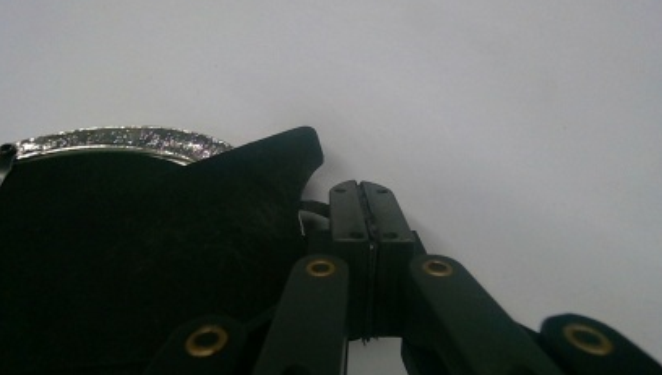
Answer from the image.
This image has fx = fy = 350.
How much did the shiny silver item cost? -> Can't tell from a photo.
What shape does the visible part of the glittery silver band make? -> It makes a curved arc.
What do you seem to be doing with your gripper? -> You seem to be handling a dark object, with your jaws closed at its edge.
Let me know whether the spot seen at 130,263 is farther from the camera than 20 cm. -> no
